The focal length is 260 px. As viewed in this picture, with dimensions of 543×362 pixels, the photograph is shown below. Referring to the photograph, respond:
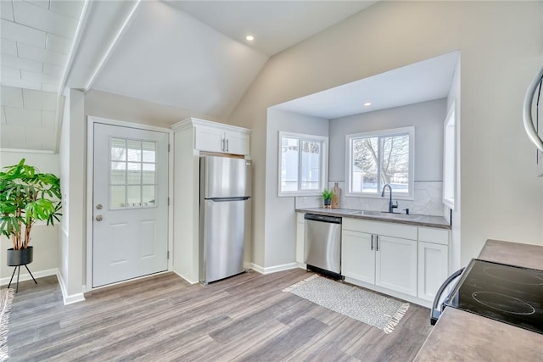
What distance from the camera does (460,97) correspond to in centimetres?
211

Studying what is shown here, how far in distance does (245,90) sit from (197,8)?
143 centimetres

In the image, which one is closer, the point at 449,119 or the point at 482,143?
the point at 482,143

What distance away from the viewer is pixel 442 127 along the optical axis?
10.6 feet

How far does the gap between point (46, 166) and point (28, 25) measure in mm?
2294

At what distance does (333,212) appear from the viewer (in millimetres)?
3566

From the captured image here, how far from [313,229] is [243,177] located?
4.08 feet

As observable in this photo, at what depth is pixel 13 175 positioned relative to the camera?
2.92 meters

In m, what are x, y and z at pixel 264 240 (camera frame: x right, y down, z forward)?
(-0.10, 0.84, 3.67)

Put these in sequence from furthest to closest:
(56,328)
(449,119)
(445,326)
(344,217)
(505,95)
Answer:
(344,217)
(449,119)
(56,328)
(505,95)
(445,326)

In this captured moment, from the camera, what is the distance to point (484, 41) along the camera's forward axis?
6.53 ft

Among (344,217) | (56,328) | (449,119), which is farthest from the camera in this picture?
(344,217)

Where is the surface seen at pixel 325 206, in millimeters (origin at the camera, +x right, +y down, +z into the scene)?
(862, 407, 4133)

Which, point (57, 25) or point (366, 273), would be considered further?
point (366, 273)

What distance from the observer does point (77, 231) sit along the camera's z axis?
2.82 m

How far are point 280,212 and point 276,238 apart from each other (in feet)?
1.26

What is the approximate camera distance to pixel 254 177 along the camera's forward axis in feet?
12.6

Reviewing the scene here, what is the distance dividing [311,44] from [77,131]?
2.85 m

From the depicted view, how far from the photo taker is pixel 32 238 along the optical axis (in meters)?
3.46

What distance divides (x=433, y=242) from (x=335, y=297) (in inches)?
47.3

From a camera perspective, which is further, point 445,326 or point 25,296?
point 25,296

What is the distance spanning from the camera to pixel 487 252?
155cm

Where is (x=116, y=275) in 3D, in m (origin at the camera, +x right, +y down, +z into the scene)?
(-1.96, 1.20, 3.27)
